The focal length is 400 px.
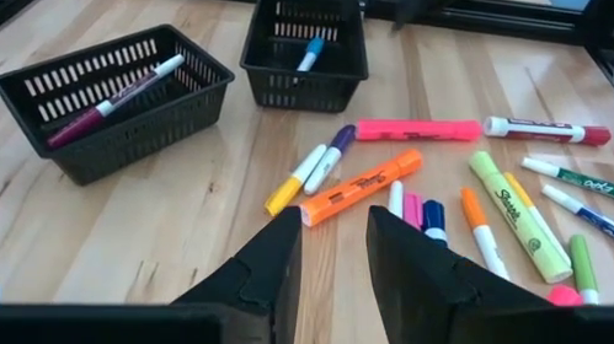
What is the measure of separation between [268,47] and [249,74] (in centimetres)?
10.3

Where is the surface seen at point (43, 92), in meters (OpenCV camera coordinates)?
(-0.221, -0.067, 0.326)

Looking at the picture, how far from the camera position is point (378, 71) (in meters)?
0.44

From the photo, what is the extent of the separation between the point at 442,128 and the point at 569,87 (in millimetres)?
208

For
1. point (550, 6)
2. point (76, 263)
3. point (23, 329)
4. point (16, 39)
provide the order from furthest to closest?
1. point (550, 6)
2. point (16, 39)
3. point (76, 263)
4. point (23, 329)

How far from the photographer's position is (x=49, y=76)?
324 millimetres

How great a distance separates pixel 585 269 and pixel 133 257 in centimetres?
31.3

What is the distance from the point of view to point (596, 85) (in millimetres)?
465

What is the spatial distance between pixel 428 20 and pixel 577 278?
1.211 ft

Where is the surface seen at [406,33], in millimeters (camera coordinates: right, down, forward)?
(129, -179, 509)

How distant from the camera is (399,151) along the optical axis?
362 mm

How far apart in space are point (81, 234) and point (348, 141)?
0.22 metres

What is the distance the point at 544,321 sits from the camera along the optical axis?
42 millimetres

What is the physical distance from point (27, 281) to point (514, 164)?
1.284ft

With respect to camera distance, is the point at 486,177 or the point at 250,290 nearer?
the point at 250,290

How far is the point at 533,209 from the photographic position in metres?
0.31

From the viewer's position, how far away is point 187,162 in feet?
1.09

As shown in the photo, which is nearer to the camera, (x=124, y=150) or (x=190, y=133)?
(x=124, y=150)

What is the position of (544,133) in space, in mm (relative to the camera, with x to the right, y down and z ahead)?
(225, -37, 378)

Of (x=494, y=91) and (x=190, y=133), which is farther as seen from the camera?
(x=494, y=91)

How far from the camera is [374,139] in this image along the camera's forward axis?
0.36 meters

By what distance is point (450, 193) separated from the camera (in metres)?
0.33

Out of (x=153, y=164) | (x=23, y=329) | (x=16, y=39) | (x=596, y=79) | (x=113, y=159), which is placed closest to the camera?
(x=23, y=329)
